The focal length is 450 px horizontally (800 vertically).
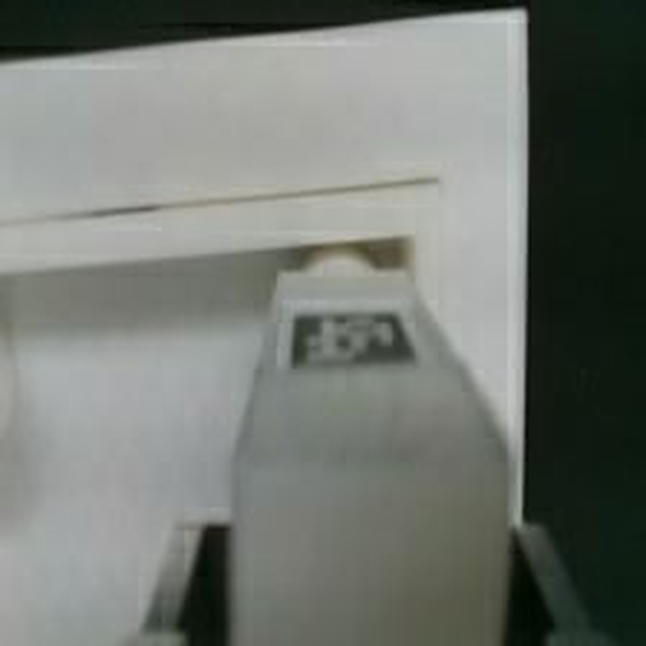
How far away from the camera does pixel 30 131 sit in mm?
108

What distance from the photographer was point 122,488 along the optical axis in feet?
0.479

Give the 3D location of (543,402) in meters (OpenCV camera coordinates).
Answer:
(0.068, 0.015, 0.145)

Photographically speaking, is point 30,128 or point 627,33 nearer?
point 30,128

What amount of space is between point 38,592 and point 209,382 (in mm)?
71

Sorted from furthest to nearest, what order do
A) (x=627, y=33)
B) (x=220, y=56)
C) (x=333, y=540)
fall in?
(x=627, y=33), (x=220, y=56), (x=333, y=540)

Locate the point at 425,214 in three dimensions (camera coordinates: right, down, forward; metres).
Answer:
(0.024, -0.014, 0.110)

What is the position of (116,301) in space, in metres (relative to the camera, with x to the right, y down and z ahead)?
(-0.064, -0.003, 0.139)

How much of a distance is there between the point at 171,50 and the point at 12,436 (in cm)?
9.3

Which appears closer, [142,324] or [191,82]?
[191,82]

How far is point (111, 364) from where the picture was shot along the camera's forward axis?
0.142 metres

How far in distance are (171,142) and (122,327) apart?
1.90 inches

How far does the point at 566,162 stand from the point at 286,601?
11.7cm

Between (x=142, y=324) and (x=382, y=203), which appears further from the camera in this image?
(x=142, y=324)

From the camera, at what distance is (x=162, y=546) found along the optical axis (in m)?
0.148

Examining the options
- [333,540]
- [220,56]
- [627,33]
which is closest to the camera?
[333,540]

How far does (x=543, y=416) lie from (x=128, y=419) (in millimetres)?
131

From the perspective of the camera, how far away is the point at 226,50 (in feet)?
0.347

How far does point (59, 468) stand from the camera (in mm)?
145

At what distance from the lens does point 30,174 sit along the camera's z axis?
0.109 m

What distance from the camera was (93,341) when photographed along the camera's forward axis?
0.462ft

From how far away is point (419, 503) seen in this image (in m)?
0.061

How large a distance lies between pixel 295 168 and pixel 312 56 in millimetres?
15
